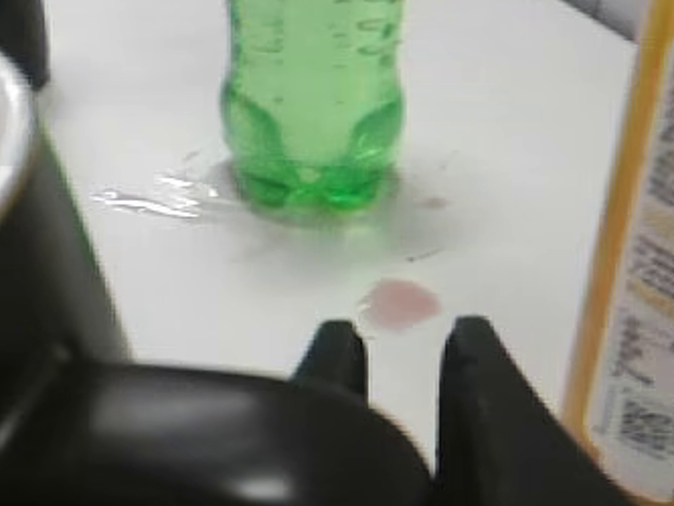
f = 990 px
<question>Estimate how far from the lens the surface at [306, 417] is.</question>
<answer>0.082m</answer>
<question>What depth would a depth sensor at the camera report for the surface at [43, 330]?</question>
<answer>0.082m</answer>
<question>Need to know the nearer one: the surface at [339, 478] or the surface at [152, 310].</question>
<answer>the surface at [339, 478]</answer>
<question>Judge whether the surface at [519, 75] lies more than 1m away from the camera. (yes/no)</question>
<answer>no</answer>
<question>Which of these is closer to the viewer: the surface at [565, 308] or the surface at [555, 71]?</question>
<answer>the surface at [565, 308]</answer>
<question>what's the real distance the surface at [43, 330] to the surface at [555, 71]</question>
<answer>0.356m</answer>
<question>How far off is the surface at [519, 75] from the surface at [306, 417]?</question>
<answer>0.345m</answer>
<question>Tell me the distance between the surface at [565, 308] and the surface at [339, 478].</question>
<answer>0.219m</answer>
